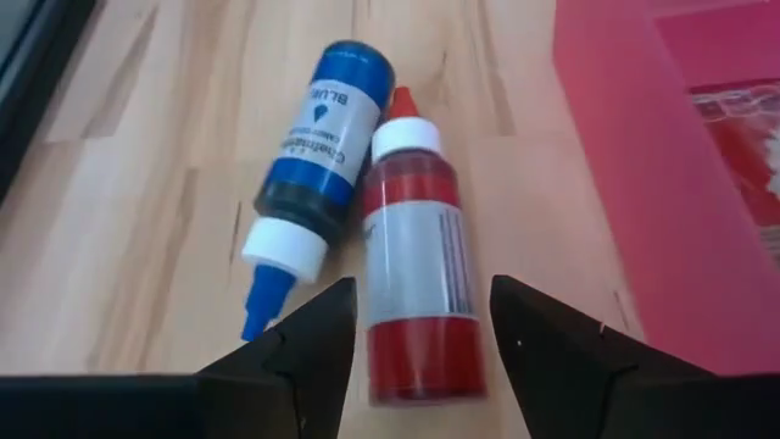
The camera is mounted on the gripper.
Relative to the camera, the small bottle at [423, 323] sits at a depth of 4 inches.
